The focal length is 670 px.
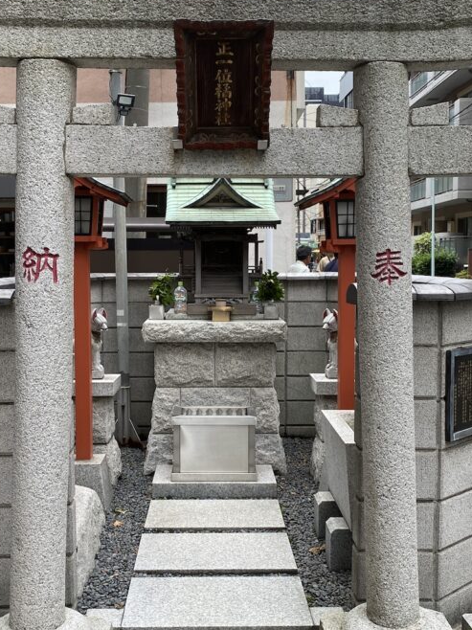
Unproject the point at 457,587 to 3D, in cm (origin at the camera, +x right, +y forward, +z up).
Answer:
(168, 510, -207)

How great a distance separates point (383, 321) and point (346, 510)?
2550mm

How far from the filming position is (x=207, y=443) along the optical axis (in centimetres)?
799

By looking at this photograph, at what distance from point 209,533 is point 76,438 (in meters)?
1.82

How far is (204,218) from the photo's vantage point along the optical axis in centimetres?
893

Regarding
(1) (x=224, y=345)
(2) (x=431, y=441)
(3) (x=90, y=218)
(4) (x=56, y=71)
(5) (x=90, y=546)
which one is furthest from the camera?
(1) (x=224, y=345)

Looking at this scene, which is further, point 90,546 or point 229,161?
point 90,546

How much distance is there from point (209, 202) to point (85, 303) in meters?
2.36

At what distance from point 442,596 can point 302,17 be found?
4.17 m

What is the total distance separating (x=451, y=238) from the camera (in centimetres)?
4938

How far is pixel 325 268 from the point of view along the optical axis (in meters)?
13.5

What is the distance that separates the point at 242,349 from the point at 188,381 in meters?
0.85

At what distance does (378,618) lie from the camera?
168 inches

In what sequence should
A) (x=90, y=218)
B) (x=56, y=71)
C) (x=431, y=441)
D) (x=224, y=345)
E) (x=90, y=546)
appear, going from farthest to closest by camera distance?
(x=224, y=345) → (x=90, y=218) → (x=90, y=546) → (x=431, y=441) → (x=56, y=71)

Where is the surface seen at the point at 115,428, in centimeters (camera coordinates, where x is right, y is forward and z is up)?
(-178, 977, -167)

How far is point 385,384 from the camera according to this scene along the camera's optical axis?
13.9 feet

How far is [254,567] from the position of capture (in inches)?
238

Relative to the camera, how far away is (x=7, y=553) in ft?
16.1

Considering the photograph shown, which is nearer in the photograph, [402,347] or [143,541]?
[402,347]

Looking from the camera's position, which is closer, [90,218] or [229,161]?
[229,161]

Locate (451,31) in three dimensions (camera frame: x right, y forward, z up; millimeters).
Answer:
(1342, 4242, 1770)

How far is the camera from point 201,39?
3.98 m

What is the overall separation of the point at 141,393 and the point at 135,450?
2.87 feet
